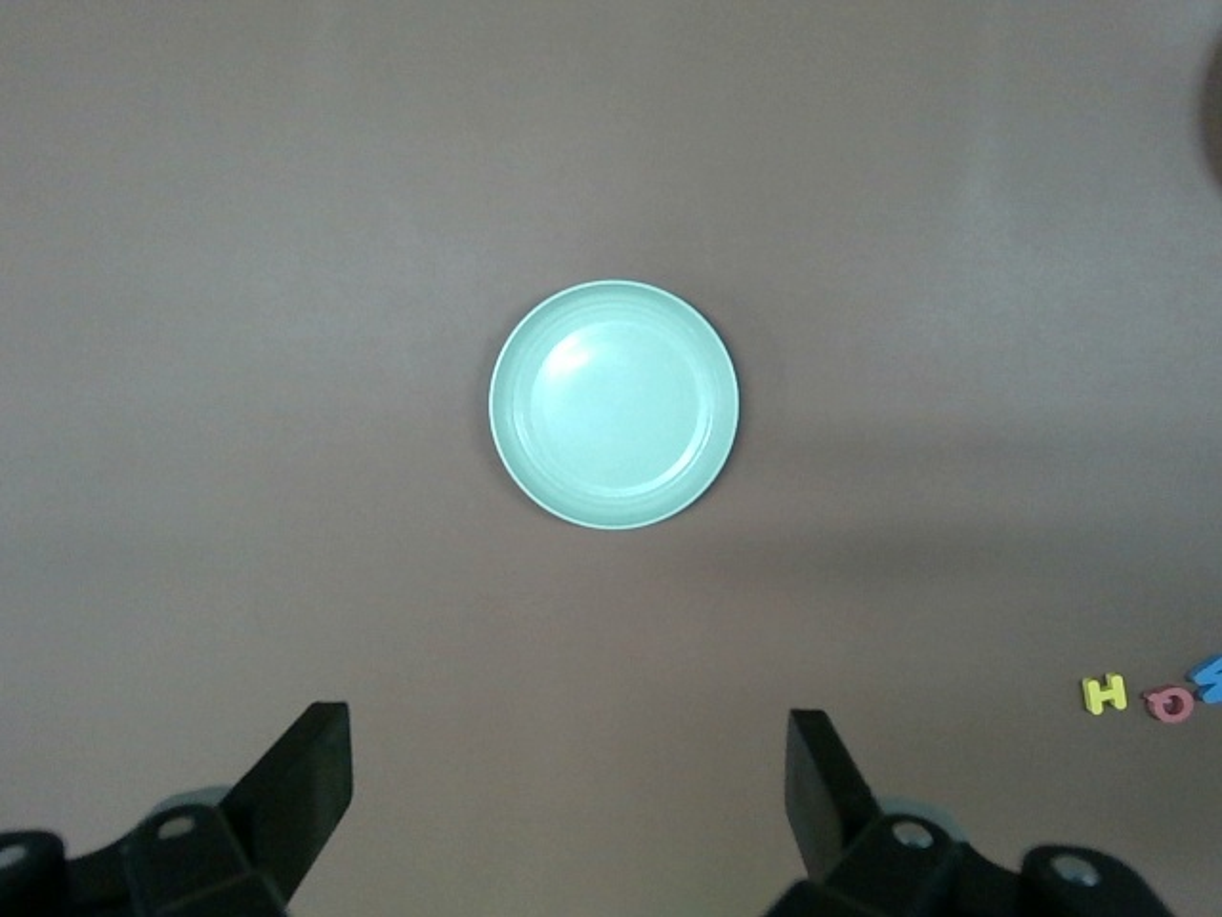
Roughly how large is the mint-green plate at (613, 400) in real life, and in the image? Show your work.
True size ≈ 20.0 cm
Edge pixels: (489, 405), (737, 405)
Size in the image = 737 - 489 = 248 px
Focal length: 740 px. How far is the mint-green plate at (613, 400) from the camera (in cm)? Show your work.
Distance from the camera = focal length × true size / size in the image = 740 × 20.0 / 248 = 59.7 cm
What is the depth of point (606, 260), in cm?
60.2
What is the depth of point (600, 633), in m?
0.65
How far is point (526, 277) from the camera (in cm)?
60.6
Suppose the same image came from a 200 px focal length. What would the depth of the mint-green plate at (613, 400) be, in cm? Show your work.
Distance from the camera = focal length × true size / size in the image = 200 × 20.0 / 248 = 16.1 cm
